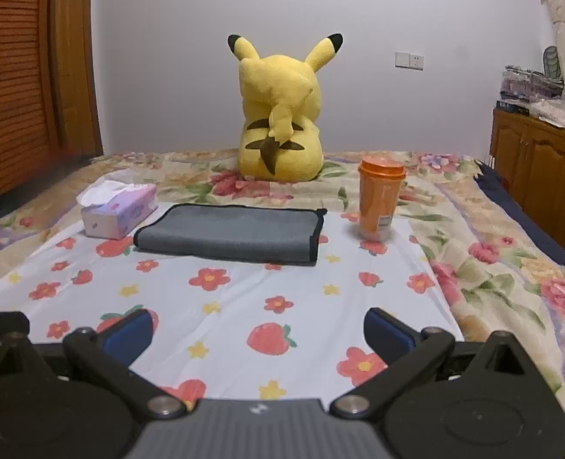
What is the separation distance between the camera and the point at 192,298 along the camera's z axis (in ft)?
1.28

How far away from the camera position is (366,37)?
1509 millimetres

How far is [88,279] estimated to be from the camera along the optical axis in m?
0.41

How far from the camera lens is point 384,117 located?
1.70 m

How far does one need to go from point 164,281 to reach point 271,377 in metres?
0.22

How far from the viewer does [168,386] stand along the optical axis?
26.6 centimetres

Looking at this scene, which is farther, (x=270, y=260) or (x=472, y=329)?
(x=270, y=260)

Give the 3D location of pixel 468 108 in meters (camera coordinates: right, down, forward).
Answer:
(1.133, -0.728, 1.595)

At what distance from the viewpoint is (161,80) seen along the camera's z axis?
170.4cm

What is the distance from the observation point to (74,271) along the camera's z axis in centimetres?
42.8

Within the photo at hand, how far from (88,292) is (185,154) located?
0.83 meters

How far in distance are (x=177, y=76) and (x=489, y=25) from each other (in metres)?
1.95

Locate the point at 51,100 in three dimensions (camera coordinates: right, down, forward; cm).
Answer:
(-79.2, -45.7, 83.0)

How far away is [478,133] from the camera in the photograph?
5.414ft

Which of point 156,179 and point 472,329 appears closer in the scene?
point 472,329

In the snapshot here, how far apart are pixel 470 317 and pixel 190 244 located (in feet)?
1.38

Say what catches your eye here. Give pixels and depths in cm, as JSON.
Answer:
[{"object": "towel", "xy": [230, 234], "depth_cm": 52.0}]

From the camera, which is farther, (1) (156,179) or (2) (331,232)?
(1) (156,179)
